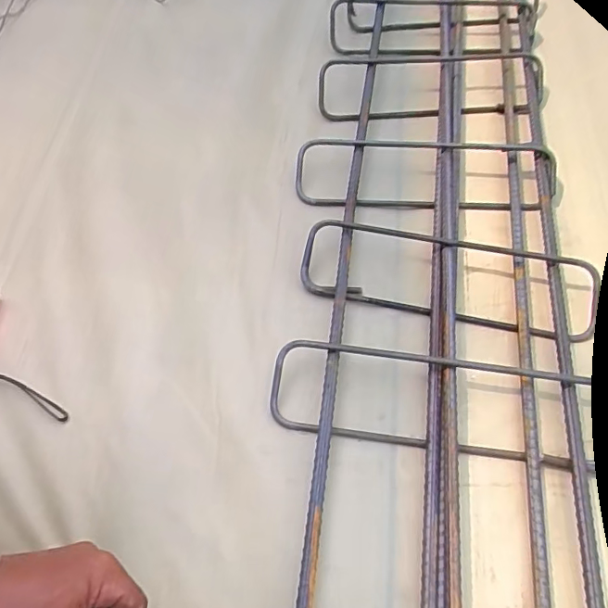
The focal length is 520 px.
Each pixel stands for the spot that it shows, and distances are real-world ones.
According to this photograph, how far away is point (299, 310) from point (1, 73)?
0.695 meters

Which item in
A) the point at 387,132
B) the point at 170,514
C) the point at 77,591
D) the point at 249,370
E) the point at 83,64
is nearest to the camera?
the point at 77,591

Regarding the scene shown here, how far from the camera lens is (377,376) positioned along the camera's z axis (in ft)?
1.651

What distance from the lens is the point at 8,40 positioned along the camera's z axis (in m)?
0.888

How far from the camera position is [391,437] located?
467 millimetres

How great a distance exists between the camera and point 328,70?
73.4cm

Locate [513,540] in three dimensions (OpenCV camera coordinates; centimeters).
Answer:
(16.9, 19.2, 41.9)

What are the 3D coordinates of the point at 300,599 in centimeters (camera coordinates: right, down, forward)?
(-0.2, 21.6, 37.8)

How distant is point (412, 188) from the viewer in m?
0.677

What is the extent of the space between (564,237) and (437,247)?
0.170m

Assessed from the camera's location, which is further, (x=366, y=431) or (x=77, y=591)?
(x=366, y=431)

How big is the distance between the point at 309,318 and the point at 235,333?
0.260 ft

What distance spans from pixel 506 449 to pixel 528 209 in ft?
1.003

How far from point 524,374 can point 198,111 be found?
24.06 inches

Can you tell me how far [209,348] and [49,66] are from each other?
62.9 cm

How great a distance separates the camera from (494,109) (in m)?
0.722

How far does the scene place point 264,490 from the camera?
1.471 ft

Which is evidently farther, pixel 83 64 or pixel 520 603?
pixel 83 64

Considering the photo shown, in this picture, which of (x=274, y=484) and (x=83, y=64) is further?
(x=83, y=64)

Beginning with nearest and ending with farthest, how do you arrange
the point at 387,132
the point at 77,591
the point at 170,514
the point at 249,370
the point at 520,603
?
the point at 77,591, the point at 520,603, the point at 170,514, the point at 249,370, the point at 387,132

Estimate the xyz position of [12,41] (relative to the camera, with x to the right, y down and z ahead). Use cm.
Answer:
(-50.1, -45.2, 88.9)

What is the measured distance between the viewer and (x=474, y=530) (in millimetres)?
424

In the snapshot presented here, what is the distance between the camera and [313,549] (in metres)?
0.397
